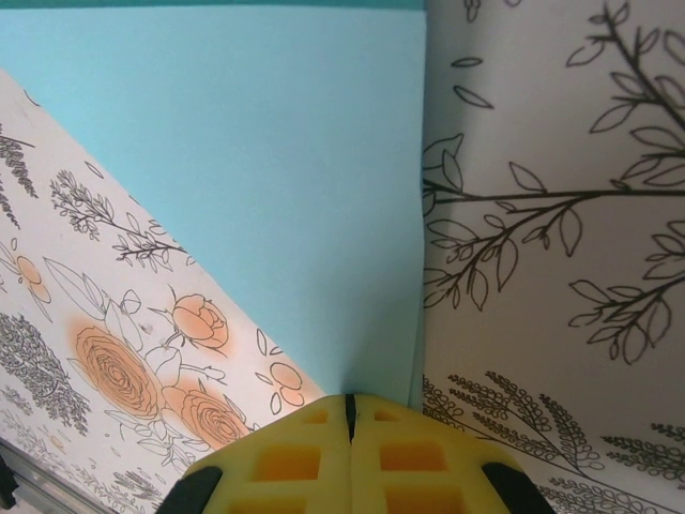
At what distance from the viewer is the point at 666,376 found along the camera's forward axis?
61 mm

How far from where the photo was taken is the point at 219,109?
0.07 m

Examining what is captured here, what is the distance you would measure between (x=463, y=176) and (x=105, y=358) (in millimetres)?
133

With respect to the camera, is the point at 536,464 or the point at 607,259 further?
the point at 536,464

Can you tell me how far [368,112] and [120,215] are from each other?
71mm

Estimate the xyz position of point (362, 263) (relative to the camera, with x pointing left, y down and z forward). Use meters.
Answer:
(-0.003, 0.001, 0.074)

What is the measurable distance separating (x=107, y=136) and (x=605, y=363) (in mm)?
102

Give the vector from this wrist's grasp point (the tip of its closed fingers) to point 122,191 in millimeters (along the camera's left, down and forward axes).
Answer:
(53, -51, 3)

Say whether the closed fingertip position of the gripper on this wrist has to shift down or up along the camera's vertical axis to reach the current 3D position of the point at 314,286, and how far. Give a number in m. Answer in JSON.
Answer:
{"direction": "up", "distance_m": 0.030}

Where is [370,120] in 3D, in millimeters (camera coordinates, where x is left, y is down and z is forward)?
(-4, -20, 62)

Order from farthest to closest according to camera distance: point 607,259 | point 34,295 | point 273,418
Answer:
1. point 34,295
2. point 273,418
3. point 607,259

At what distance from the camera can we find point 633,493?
0.07 metres

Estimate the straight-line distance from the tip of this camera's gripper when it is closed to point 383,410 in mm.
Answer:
15

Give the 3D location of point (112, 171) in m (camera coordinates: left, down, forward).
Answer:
(0.052, -0.019, 0.093)

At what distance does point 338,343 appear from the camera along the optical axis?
0.09 metres

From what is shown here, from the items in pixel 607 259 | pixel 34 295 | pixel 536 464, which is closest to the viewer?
pixel 607 259

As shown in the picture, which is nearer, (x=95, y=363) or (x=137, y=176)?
(x=137, y=176)

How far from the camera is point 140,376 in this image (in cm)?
13.3

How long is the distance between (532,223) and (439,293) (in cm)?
2.0

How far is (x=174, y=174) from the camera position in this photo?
0.274 ft

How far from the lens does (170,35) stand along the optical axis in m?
0.07

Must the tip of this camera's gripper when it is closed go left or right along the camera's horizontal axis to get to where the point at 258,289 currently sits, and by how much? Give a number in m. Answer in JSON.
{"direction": "left", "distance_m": 0.020}

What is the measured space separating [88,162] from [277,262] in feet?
0.18

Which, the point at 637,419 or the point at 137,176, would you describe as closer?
the point at 637,419

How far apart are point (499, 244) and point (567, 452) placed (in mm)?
42

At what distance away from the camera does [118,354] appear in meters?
0.13

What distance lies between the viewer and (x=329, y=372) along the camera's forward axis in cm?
9.0
